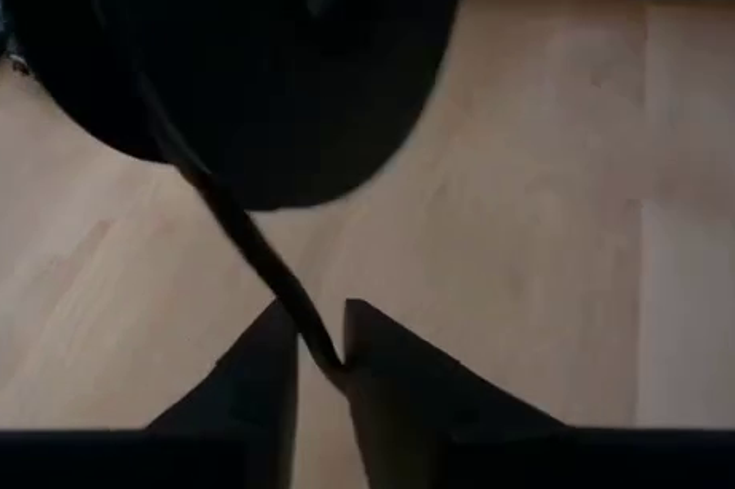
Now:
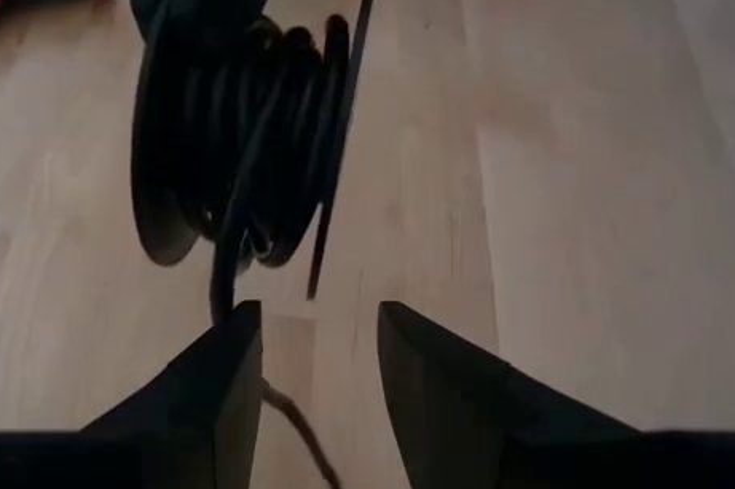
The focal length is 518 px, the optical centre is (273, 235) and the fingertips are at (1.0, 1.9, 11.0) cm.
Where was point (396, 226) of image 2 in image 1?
[518, 295]
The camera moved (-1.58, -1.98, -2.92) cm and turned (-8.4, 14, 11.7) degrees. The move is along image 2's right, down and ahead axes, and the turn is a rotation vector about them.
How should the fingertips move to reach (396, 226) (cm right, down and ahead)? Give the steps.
Match in image 1: (518, 295)
Lens distortion: small
With the camera's turn undone = (518, 295) rotated by (8.4, -14, -11.7) degrees = (376, 183)
Disparity in y = 183 - 226 = -43 px
Pixels from centre = 183 - 235 = -52 px
Depth = (focal length · move down - pixels from centre · move ahead) / disparity = (518 · (-1.98) - (-52) · (-2.92)) / (-43) = (-1025.64 - 151.84) / (-43) = -1177.48 / (-43) = 27.4 cm
Right of the camera = (x - centre x) · depth / focal length = (396 - 273) · 27.4 / 518 = 6.5 cm
Down from the camera = (y - centre y) · depth / focal length = (226 - 235) · 27.4 / 518 = -0.5 cm
From the fingertips = (right, down, depth) - fingertips = (6.5, -0.5, 27.4) - (1.0, 1.9, 11.0) = (5.5, -2.4, 16.4) cm
Would the fingertips close on that exact spot? no
